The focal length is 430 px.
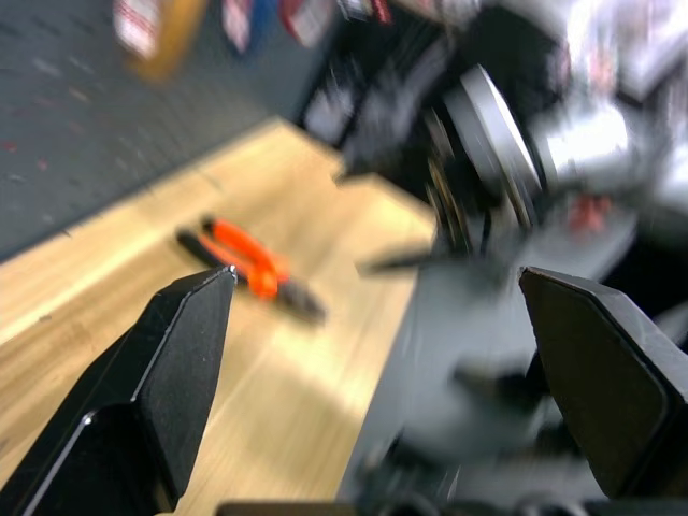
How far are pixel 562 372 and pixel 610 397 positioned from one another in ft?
0.052

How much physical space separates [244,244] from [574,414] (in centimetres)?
35.1

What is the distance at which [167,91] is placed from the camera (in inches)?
16.17

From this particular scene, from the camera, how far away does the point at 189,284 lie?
0.279 ft

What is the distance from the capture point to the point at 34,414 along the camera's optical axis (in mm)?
252

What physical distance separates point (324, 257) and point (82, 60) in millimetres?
279

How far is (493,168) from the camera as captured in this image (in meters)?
0.223

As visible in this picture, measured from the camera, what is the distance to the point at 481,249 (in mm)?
252

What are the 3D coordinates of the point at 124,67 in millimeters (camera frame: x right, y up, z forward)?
(-177, 155, 338)

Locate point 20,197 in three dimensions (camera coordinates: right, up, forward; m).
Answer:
(-0.244, 0.047, 0.317)

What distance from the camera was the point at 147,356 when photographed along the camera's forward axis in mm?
65

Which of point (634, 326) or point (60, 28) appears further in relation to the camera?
point (60, 28)

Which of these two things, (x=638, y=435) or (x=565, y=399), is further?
(x=565, y=399)

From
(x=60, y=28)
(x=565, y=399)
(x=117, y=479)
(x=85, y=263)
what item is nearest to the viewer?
(x=117, y=479)

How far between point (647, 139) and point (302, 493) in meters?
0.318

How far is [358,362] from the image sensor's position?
38.5 cm

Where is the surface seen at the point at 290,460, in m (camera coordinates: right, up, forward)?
(-0.037, -0.140, 0.294)

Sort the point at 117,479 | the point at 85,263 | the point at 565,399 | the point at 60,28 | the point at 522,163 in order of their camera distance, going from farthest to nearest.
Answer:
the point at 85,263, the point at 60,28, the point at 522,163, the point at 565,399, the point at 117,479

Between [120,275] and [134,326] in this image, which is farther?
[120,275]

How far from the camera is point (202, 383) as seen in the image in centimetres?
8.5

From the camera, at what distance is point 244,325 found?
36.2 cm

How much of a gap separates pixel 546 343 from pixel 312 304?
32.2cm

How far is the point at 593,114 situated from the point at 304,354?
0.273 m
